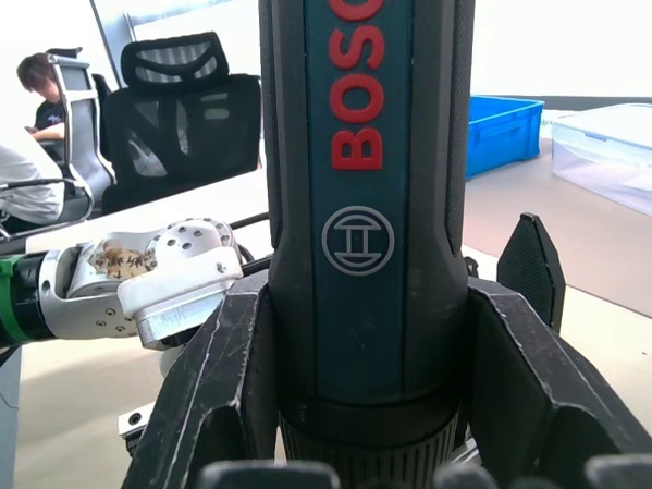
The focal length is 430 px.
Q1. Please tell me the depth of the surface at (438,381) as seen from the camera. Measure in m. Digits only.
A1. 0.076

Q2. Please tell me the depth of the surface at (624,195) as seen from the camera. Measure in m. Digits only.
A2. 0.439

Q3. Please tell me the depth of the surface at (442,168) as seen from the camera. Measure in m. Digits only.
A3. 0.066

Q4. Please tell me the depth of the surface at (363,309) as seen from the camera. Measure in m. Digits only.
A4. 0.070

